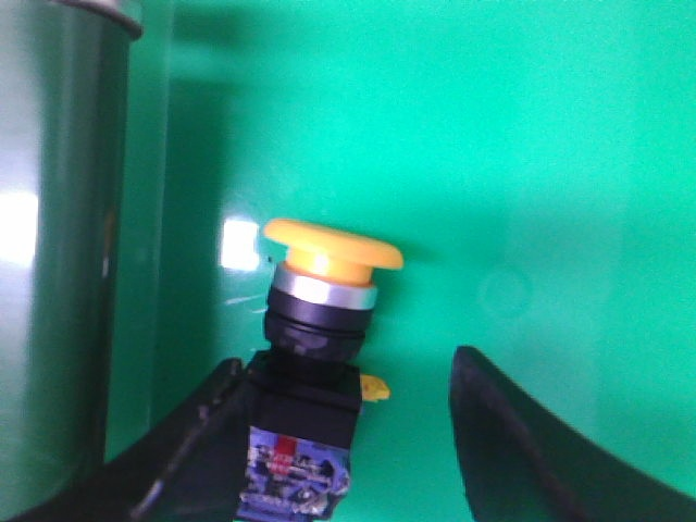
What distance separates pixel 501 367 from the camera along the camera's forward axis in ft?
0.559

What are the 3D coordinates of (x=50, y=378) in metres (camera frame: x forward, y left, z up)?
(0.100, 0.054, -0.024)

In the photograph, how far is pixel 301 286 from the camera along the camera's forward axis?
0.134 metres

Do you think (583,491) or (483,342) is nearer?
(583,491)

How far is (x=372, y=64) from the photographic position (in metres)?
0.166

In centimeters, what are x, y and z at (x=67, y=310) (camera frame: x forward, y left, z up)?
(10.1, 5.2, -1.2)

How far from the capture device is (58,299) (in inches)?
3.92

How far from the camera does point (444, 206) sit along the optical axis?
168mm

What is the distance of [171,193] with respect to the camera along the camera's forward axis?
0.533 ft

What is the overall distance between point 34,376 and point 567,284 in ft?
0.482

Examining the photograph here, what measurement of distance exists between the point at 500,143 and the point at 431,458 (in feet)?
0.334

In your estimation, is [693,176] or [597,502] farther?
[693,176]

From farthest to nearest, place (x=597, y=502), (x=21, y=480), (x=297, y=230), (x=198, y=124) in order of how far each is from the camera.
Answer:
(x=198, y=124) → (x=297, y=230) → (x=21, y=480) → (x=597, y=502)

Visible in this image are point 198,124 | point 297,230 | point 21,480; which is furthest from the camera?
point 198,124

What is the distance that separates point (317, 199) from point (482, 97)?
61 millimetres

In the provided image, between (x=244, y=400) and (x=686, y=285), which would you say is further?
(x=686, y=285)

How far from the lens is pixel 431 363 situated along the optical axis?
0.555ft

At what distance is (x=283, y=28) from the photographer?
0.164 metres

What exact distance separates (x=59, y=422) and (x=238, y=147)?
3.60 inches

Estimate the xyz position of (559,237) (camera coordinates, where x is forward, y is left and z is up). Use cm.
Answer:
(17.1, -6.8, 0.3)

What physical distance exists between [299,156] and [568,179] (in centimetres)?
8.5

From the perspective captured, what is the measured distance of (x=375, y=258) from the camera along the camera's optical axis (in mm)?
137

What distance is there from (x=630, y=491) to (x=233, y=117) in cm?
13.8
